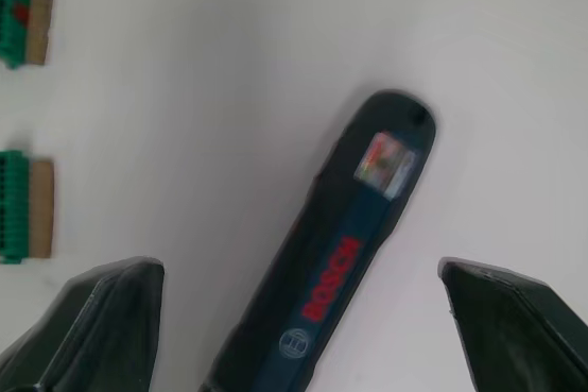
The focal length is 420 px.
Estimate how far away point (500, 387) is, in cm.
7.8
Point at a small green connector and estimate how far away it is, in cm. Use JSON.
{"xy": [10, 167], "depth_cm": 17.5}
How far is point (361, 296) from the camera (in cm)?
17.3
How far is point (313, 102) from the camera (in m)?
0.181
